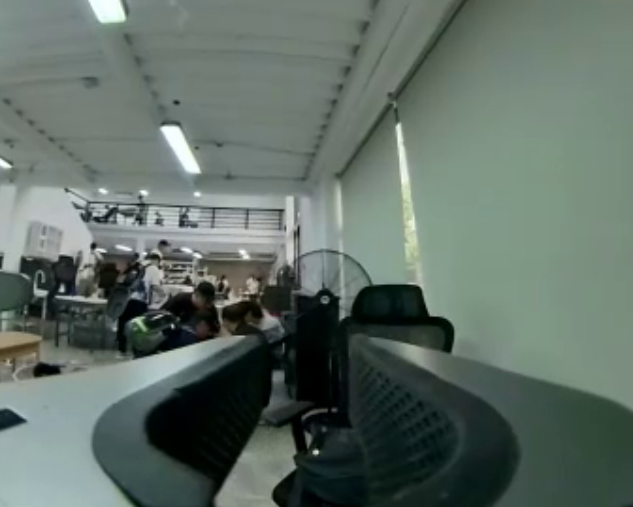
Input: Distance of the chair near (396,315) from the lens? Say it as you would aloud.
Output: Four feet
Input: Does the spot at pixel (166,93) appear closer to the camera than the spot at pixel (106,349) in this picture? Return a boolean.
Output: True
